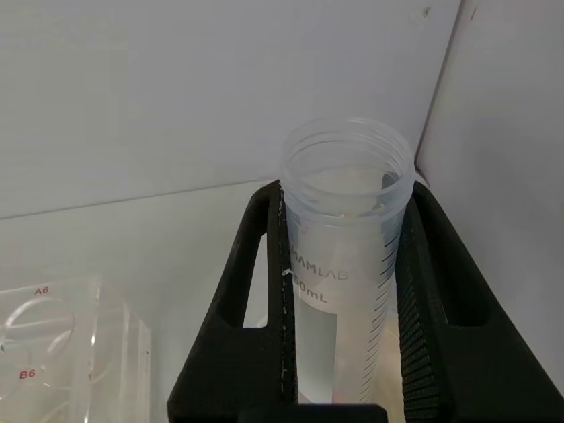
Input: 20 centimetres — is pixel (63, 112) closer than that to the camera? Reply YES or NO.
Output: NO.
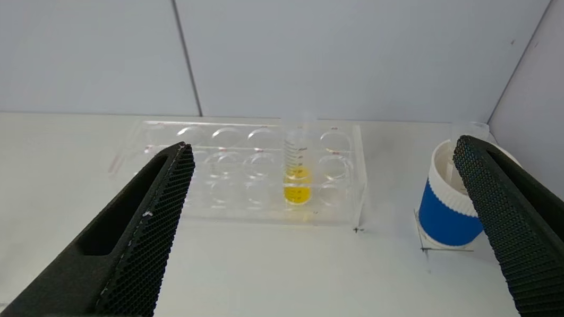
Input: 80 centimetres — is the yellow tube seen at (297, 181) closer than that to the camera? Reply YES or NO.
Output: YES.
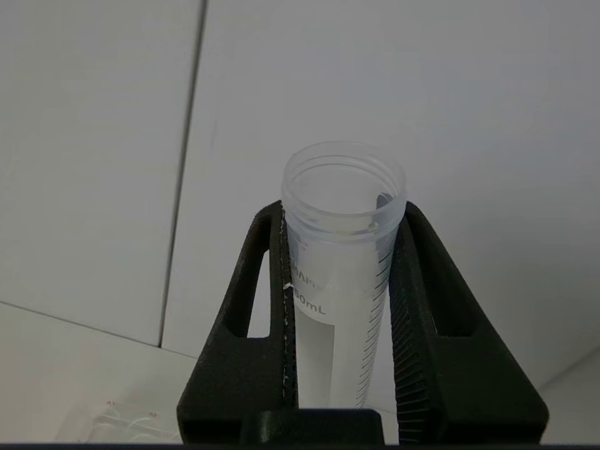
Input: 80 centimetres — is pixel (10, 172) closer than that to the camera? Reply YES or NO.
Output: YES.
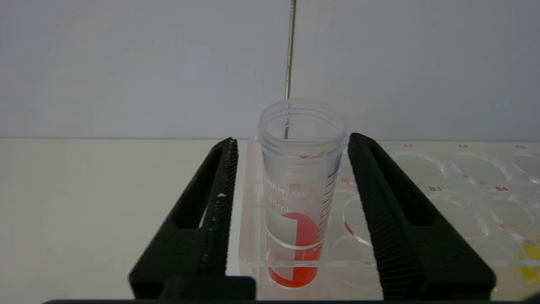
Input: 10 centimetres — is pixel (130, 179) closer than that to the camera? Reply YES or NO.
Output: NO.
